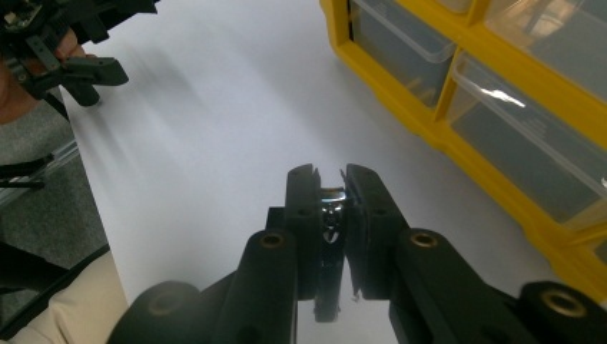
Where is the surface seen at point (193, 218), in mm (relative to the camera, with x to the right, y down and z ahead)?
(-101, 43, 287)

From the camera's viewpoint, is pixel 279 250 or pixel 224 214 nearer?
pixel 279 250

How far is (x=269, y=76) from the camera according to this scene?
339 mm

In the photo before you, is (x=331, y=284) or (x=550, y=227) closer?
(x=331, y=284)

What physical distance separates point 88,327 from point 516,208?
459 mm

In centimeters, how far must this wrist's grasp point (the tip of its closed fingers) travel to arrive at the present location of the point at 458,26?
12.9

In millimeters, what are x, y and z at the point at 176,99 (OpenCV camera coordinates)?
(-143, -81, 351)

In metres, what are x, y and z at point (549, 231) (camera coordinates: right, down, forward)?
(0.164, 0.040, 0.205)

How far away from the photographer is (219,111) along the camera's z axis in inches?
13.08

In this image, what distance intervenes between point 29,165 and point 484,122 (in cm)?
159.9

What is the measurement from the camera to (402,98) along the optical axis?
26.9 cm

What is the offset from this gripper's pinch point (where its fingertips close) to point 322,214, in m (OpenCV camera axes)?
(-0.003, 0.006, -0.023)

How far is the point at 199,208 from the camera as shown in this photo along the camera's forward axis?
0.290 meters

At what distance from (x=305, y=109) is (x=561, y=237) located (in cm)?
22.6

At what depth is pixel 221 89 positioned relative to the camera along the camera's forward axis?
1.131 ft

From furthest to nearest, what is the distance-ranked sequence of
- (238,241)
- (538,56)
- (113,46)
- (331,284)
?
(113,46), (238,241), (538,56), (331,284)

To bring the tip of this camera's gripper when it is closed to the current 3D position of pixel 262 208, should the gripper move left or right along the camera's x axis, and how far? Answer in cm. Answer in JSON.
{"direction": "left", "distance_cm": 4.5}

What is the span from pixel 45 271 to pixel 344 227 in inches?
25.01

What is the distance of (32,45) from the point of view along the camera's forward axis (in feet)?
0.824

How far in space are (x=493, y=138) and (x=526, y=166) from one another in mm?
27

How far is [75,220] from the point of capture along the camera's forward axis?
1215mm

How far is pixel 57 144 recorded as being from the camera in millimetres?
1325

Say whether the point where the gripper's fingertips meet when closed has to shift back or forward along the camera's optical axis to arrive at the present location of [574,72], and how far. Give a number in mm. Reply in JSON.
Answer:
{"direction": "forward", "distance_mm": 26}

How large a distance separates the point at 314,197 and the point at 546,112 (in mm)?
142

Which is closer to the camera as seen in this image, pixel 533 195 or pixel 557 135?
pixel 557 135

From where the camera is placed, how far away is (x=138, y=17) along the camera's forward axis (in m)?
0.427

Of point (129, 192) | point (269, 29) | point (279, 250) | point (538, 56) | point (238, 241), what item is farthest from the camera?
point (269, 29)
